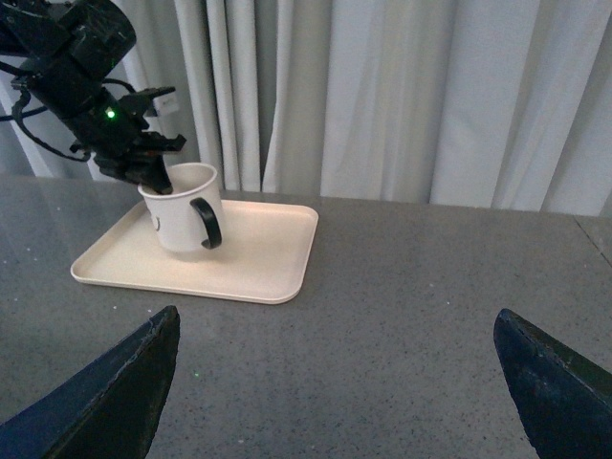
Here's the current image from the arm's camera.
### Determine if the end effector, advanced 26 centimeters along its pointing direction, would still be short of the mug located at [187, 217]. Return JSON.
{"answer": true}

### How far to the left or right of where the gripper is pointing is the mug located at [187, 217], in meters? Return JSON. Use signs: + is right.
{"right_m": -0.154}

